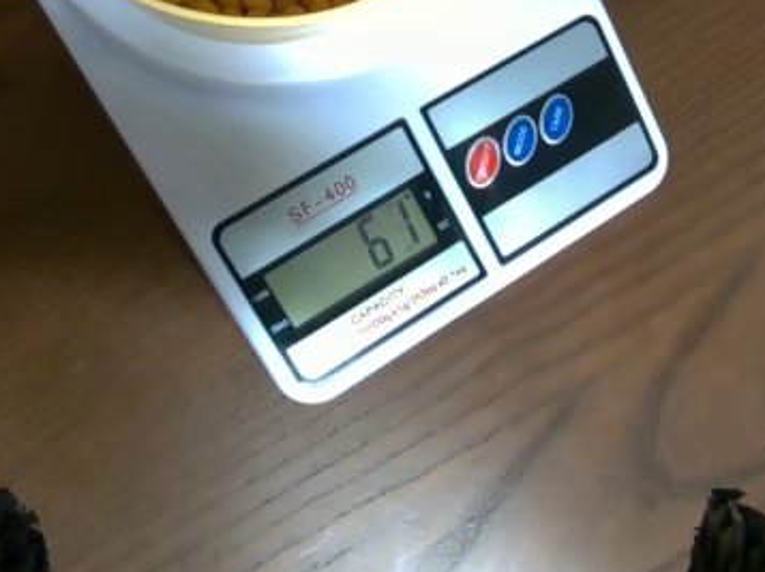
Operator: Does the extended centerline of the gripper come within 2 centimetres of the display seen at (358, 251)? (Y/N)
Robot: Y
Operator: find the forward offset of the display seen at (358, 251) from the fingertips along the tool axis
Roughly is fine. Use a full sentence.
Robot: Measured along the approach axis, the fingertips are short of the display seen at (358, 251) by 12 centimetres.
